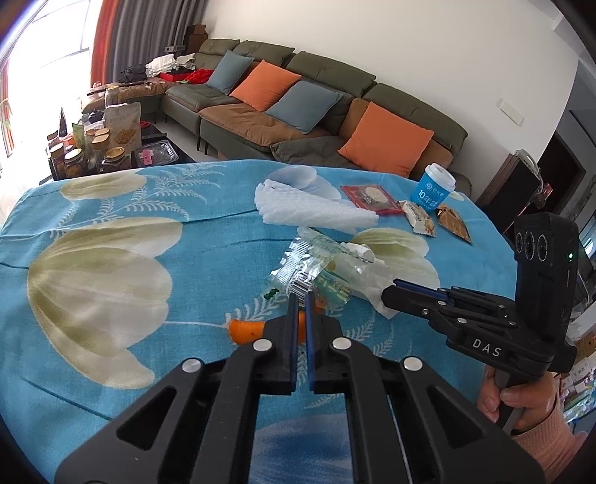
Figure out whether point x=273, y=181 or the blue flowered tablecloth at x=111, y=260 is nearer the camera.
The blue flowered tablecloth at x=111, y=260.
Is the separation between the orange peel at x=245, y=331 and the camera under 79 millimetres?
No.
Of the two, point x=359, y=349 and point x=317, y=45, which is closest to the camera?
Point x=359, y=349.
